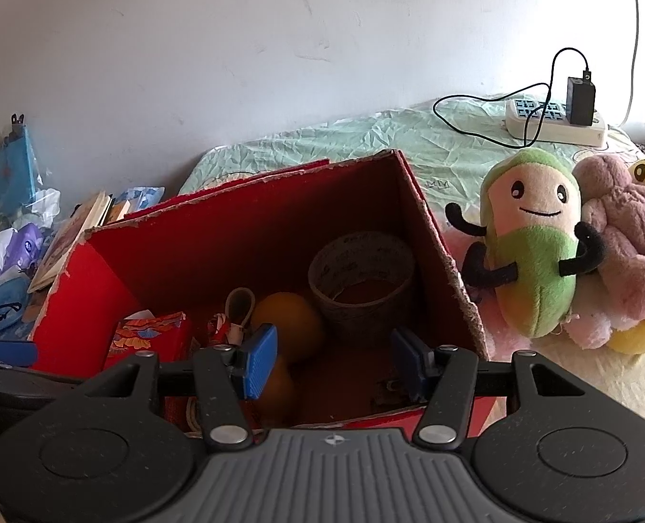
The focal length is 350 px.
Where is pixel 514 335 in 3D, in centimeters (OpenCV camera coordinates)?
(13.5, 5.4, 22.5)

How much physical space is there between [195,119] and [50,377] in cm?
62.4

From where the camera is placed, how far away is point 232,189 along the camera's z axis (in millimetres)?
268

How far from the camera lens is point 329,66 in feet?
1.85

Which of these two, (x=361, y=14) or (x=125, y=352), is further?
(x=361, y=14)

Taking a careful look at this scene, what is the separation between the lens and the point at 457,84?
1.867 feet

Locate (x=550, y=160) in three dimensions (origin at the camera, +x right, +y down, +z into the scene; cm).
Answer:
(15.7, -6.8, 20.4)

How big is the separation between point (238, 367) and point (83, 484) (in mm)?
59

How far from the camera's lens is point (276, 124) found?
0.64 meters

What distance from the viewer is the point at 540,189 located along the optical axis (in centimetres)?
19.7

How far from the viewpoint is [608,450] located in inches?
1.64

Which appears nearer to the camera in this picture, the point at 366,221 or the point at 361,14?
the point at 366,221

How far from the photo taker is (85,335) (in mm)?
265

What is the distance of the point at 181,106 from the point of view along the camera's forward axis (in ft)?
2.01

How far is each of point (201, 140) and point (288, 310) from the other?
531mm

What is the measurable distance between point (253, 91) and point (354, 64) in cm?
18.9

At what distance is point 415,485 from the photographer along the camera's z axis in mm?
46

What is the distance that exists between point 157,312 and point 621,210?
17.71 inches

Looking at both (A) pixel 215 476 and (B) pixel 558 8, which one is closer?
(A) pixel 215 476

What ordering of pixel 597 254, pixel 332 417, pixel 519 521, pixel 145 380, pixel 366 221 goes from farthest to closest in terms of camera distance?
1. pixel 366 221
2. pixel 332 417
3. pixel 597 254
4. pixel 145 380
5. pixel 519 521

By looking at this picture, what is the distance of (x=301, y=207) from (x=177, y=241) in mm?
116

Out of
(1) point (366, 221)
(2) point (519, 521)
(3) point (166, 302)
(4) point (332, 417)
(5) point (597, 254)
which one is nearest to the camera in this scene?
(2) point (519, 521)

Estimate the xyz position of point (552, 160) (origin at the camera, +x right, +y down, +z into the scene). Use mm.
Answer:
(160, -68, 205)
